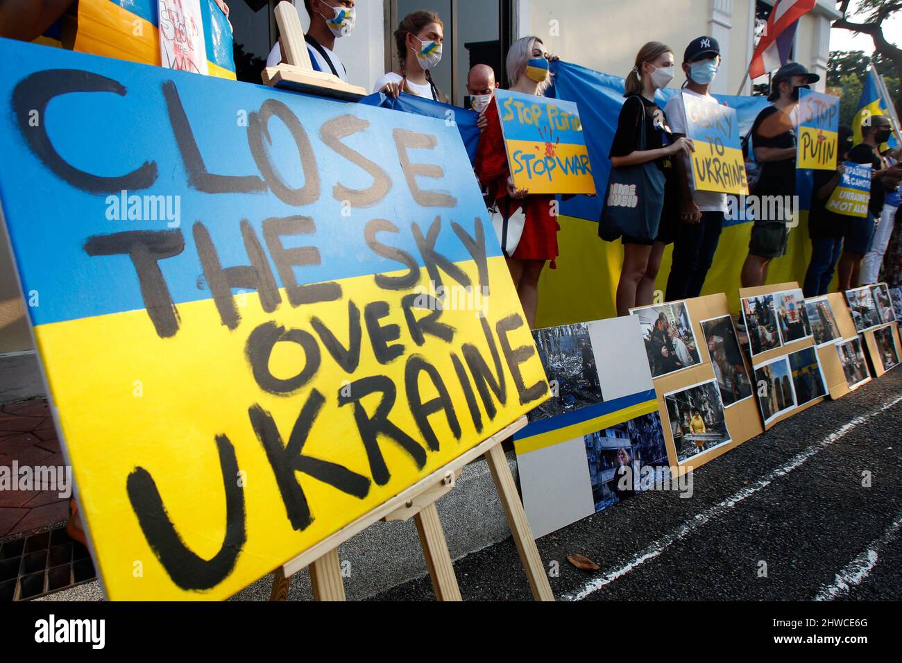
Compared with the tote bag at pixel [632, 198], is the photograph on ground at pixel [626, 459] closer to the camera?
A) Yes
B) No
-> A)
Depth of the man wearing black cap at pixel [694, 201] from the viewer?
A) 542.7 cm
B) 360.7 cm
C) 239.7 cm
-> B)
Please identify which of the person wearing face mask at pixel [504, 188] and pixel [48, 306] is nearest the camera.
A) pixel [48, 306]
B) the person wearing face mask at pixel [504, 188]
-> A)
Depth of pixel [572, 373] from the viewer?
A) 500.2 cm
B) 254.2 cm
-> B)
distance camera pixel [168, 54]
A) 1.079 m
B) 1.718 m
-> B)
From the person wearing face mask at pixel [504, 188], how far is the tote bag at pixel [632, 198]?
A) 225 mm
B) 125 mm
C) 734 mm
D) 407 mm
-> C)
